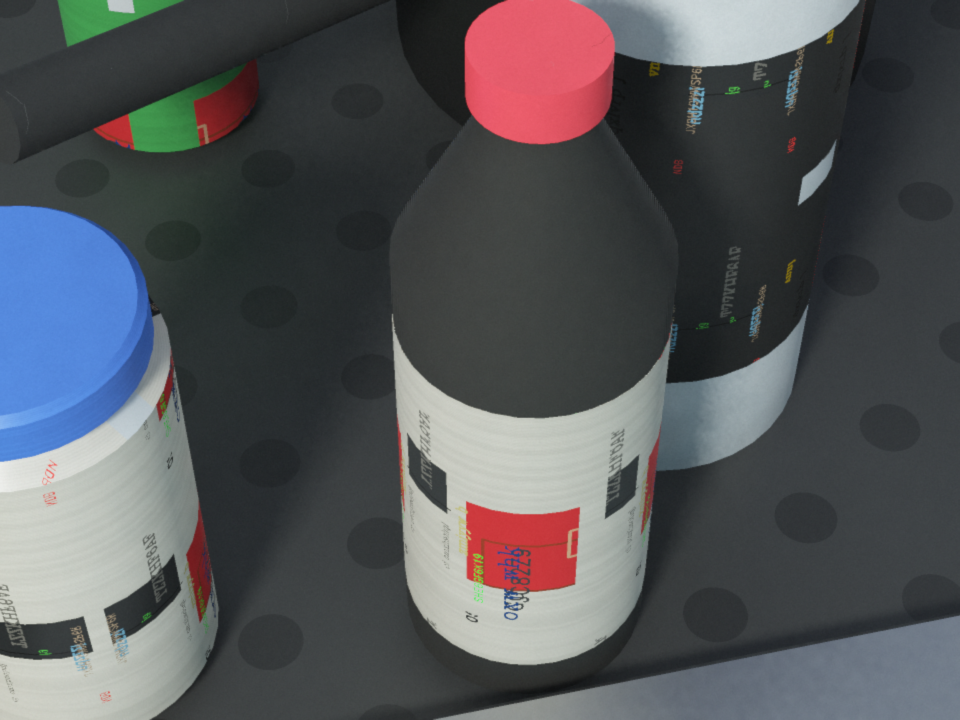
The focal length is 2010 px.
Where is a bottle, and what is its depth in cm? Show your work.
Pixel: (530, 362)
Endpoints: (394, 352), (669, 340)
Apparent span = sqrt((669 - 394)^2 + (352 - 340)^2) = 275 px
True span ≈ 6.2 cm
Depth = focal length * true span / apparent span = 2010 * 6.2 / 275 = 45.3 cm
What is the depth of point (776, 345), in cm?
55.7
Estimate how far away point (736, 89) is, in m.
0.468
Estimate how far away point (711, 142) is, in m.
0.480
